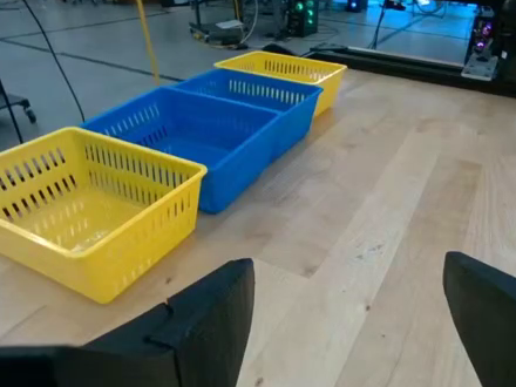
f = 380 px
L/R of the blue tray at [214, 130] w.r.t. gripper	left
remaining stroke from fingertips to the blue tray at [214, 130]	31 centimeters
